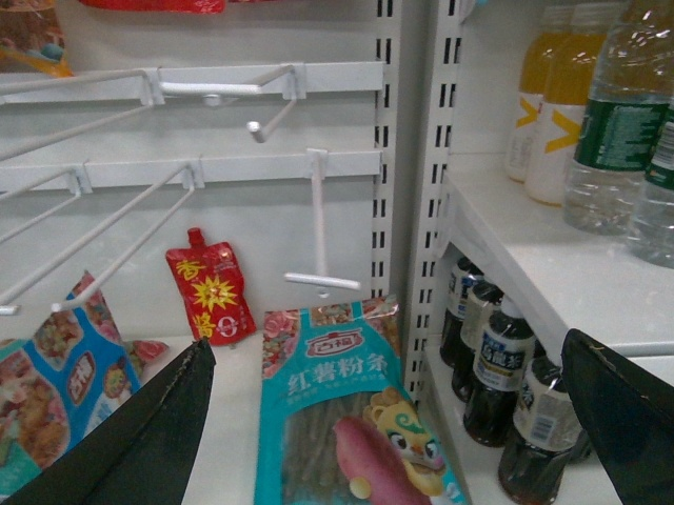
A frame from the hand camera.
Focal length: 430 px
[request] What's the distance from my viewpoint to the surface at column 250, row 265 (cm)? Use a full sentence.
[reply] In camera coordinates, the surface at column 250, row 265 has a depth of 59.7 cm.
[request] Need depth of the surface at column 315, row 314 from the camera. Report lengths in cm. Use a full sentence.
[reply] The z-distance from the camera to the surface at column 315, row 314 is 63.0 cm.
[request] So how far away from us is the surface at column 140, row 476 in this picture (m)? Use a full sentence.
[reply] The surface at column 140, row 476 lies at roughly 0.069 m from the camera.
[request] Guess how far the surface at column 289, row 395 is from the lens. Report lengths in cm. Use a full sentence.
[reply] The surface at column 289, row 395 has a depth from the camera of 50.3 cm.
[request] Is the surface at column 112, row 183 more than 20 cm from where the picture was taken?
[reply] yes
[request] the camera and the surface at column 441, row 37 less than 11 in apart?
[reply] no
